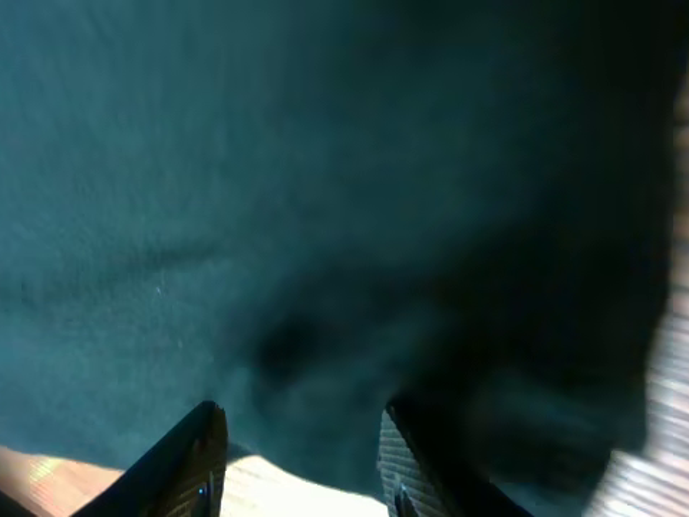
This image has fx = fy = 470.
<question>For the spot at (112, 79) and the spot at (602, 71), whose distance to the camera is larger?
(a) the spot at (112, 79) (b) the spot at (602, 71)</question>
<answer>a</answer>
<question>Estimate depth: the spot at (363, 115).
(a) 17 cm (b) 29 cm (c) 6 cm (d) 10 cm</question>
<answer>d</answer>
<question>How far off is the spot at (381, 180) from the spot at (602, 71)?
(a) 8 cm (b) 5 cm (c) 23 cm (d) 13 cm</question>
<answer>b</answer>
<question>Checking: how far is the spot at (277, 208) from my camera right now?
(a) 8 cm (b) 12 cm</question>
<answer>b</answer>
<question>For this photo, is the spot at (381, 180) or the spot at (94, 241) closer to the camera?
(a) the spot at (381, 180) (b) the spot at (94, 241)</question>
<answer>a</answer>
